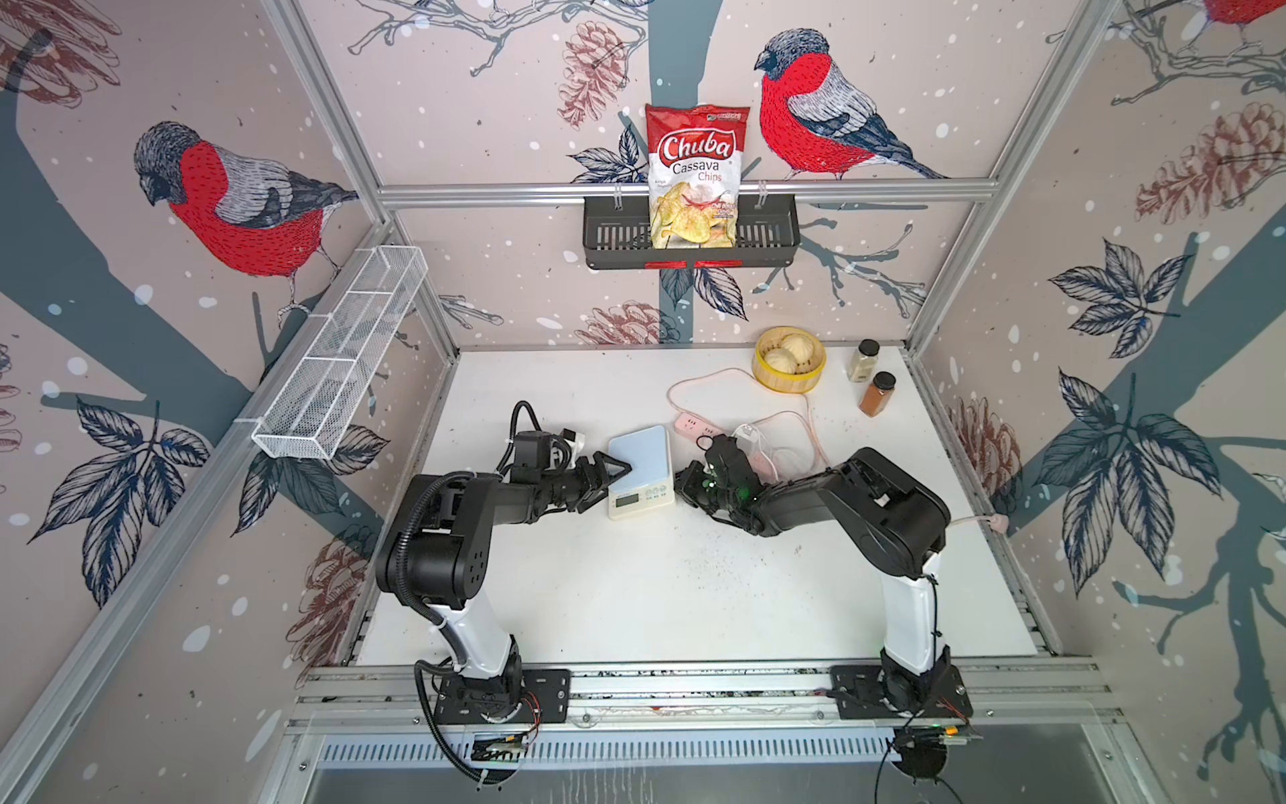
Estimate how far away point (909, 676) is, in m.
0.640
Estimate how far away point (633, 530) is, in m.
0.909
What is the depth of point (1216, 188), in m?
0.593
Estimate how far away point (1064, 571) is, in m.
0.826
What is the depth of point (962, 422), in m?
1.093
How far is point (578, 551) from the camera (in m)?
0.918
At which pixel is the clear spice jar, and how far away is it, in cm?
(861, 370), 112.3 cm
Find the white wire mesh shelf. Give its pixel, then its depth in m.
(325, 387), 0.745 m
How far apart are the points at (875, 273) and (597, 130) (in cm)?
70.6
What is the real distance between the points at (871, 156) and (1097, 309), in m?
0.457
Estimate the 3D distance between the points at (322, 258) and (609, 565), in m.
0.735
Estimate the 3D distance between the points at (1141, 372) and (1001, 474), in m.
0.341
